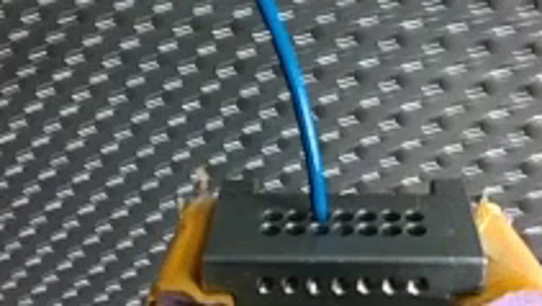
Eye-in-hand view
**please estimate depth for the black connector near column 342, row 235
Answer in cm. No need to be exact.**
12

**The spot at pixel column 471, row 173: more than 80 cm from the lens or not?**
No.

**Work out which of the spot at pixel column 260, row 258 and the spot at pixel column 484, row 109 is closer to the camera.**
spot at pixel column 260, row 258

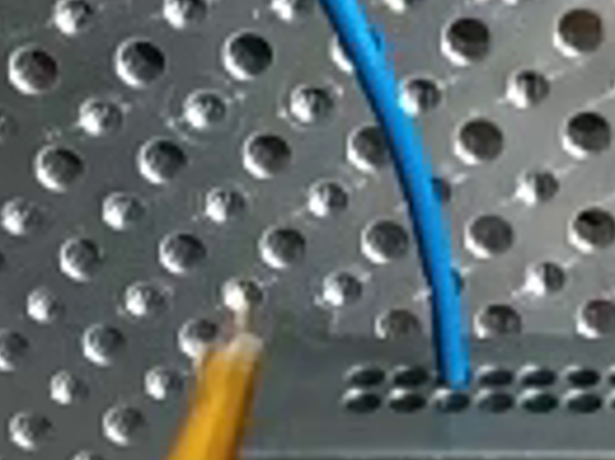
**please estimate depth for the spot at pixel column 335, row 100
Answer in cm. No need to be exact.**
26

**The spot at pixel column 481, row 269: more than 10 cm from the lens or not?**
Yes.

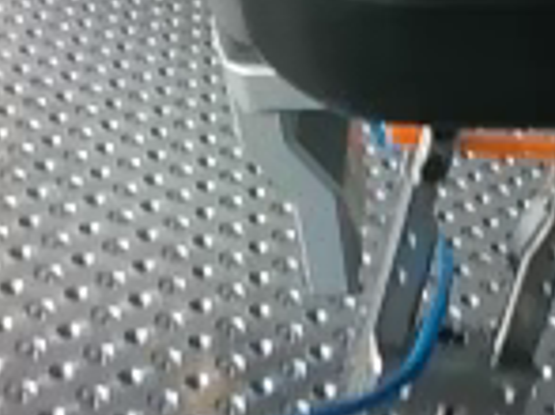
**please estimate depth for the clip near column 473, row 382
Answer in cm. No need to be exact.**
19

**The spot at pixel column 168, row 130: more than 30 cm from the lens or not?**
Yes.

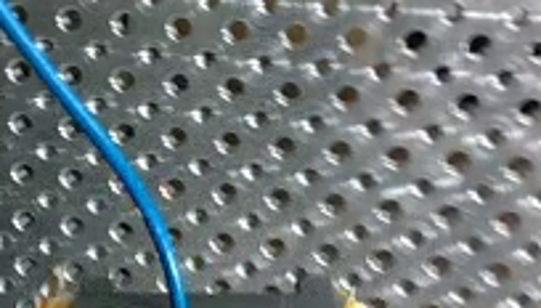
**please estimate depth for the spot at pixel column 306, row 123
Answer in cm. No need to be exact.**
29

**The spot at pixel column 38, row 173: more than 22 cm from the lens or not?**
Yes.

